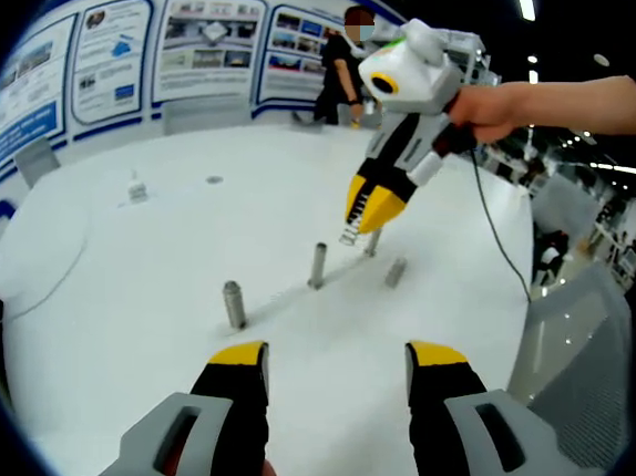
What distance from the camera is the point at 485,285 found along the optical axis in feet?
1.001

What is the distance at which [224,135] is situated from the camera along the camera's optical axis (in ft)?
2.611

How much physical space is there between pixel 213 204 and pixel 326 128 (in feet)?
3.158

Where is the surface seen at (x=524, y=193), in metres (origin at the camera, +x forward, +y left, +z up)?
(0.768, -0.961, 0.209)

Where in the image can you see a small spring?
(351,230)

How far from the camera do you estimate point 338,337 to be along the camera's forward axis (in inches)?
8.55

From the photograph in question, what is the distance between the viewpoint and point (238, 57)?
155.5 centimetres

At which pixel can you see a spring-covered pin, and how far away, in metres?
(235, 303), 0.184 metres

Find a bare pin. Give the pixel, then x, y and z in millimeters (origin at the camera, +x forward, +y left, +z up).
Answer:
(319, 266), at (246, -2, -30)

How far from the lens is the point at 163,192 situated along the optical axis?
0.393 m

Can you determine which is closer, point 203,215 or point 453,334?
point 453,334

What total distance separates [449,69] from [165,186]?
51.0 centimetres

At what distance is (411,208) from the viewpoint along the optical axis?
489 mm

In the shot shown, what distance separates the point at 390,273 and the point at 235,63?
2227 millimetres

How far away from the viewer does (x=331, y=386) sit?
0.567ft

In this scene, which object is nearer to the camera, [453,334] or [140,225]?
[453,334]

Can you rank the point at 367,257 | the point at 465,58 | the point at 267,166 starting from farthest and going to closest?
the point at 465,58, the point at 267,166, the point at 367,257

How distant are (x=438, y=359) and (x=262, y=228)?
305mm

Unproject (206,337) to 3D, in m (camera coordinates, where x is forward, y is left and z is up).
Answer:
(0.192, 0.107, -0.094)

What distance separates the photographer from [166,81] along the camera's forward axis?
1.300 m
